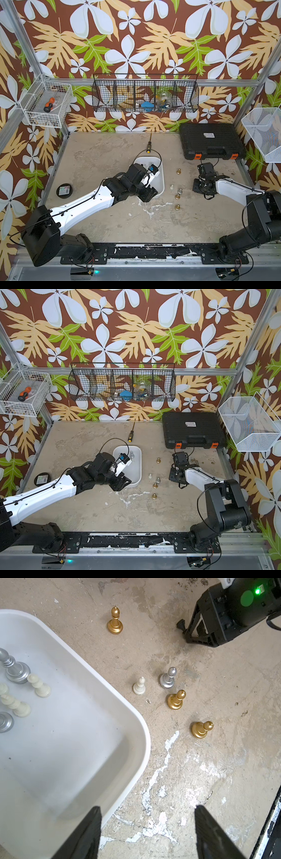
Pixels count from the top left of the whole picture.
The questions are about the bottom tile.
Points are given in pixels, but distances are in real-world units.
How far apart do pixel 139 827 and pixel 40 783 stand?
138 mm

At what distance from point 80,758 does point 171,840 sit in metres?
0.160

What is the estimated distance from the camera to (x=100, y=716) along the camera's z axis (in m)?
0.252

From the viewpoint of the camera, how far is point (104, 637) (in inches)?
11.49

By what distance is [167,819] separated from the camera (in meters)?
0.230

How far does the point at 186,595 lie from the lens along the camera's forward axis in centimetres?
34.9

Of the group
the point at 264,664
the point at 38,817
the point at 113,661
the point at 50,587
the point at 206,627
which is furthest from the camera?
the point at 264,664

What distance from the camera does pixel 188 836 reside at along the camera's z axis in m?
0.229

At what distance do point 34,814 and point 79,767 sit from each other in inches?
2.55

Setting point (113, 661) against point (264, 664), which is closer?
point (113, 661)

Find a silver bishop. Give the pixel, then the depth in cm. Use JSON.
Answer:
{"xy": [13, 665], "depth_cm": 22.8}

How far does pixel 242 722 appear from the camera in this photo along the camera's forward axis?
11.37 inches

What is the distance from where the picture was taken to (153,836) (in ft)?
0.730

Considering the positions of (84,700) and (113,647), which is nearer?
(84,700)

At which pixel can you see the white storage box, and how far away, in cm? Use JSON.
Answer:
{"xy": [46, 770], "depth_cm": 22.4}

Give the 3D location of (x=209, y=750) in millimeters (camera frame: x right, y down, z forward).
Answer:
(112, 49, 266)

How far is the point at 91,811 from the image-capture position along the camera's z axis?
3.48 inches

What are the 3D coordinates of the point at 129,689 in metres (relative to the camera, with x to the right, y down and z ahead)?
(-0.017, -0.043, 0.274)

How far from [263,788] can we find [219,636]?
233mm
